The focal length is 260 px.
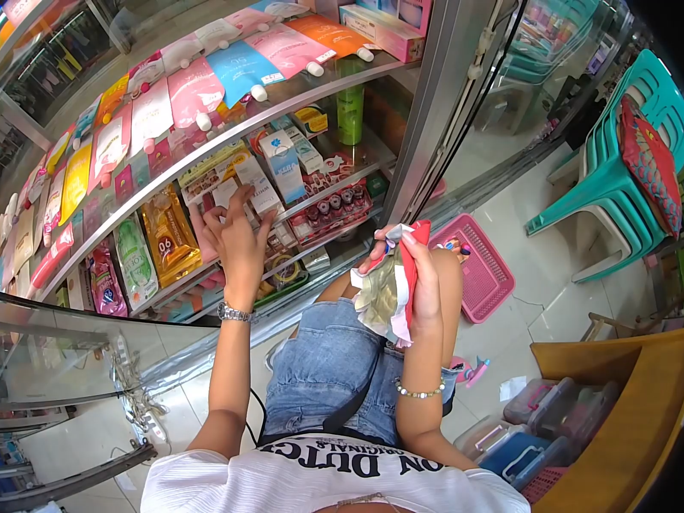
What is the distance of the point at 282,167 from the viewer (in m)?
0.314

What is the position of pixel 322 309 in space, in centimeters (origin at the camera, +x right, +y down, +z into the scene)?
(-3.7, 10.3, 50.0)

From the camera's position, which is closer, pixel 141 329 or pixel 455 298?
pixel 455 298

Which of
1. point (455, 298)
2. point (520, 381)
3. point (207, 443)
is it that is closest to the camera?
point (207, 443)

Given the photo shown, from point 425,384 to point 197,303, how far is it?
0.509 meters

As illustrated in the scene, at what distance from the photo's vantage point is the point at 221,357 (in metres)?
0.320

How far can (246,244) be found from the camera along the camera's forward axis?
31.3 cm

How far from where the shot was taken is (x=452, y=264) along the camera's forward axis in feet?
1.241

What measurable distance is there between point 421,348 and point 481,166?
817 mm

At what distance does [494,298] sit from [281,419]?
2.381ft

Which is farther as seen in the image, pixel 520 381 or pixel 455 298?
pixel 520 381

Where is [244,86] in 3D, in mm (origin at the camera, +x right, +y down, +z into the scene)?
(-91, -169, 205)

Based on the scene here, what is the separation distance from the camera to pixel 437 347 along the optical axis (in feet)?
0.973

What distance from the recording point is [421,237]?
0.880ft

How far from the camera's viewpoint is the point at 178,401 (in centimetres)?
71.9

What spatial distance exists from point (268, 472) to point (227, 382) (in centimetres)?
18.5

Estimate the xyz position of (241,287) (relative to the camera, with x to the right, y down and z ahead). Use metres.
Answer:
(-0.129, 0.040, 0.320)

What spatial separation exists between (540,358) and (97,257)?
131.9 centimetres

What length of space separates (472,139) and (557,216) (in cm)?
39.9

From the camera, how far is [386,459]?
0.215 m

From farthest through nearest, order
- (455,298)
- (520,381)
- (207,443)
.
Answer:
(520,381), (455,298), (207,443)

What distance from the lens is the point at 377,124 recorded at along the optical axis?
1.505 feet
